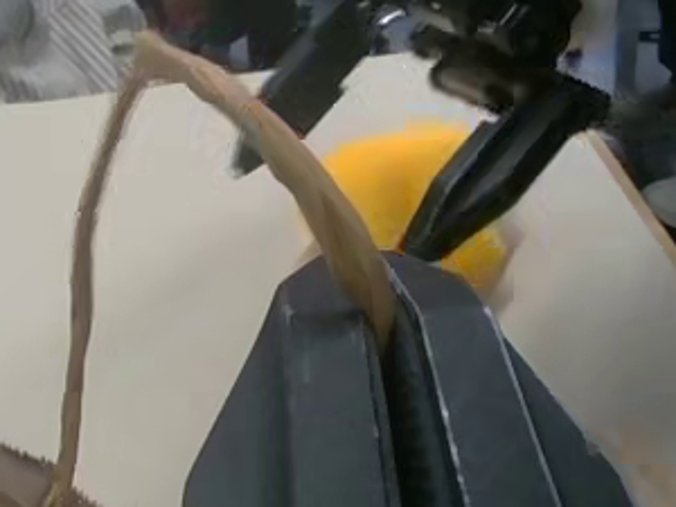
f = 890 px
Say the depth of the point at 393,352. Use a full sentence. In camera coordinates, the point at 393,352 has a depth of 78 mm.
What's the 3D distance the point at 408,312 to the point at 393,352? Use a full sentence. As the crow flies, the point at 408,312 to the point at 393,352 is 4 mm.
Say how much deeper the point at 98,14 sits than the point at 668,248. Use a full sentence. The difference in camera distance, the point at 98,14 minus the point at 668,248, is 524 mm.
The point at 408,312 is how far from the camera? Use a full sentence. From the lens, the point at 408,312 is about 79 mm away.
How much distance separates the camera from the point at 663,246? Use a full sentence. The estimated depth of the point at 663,246 from the camera is 485 mm.
Which is the more distant of the point at 384,339 and the point at 605,413? Use a full sentence. Of the point at 384,339 and the point at 605,413, the one with the larger depth is the point at 605,413.
What is the true 3D distance from the point at 384,339 to the point at 605,413? Use a full sentence. The estimated distance from the point at 605,413 to the point at 384,339 is 339 mm.
Say how far the point at 668,248 is from the point at 98,14. Use a full sentence. As the crow flies, the point at 668,248 to the point at 98,14 is 744 mm.
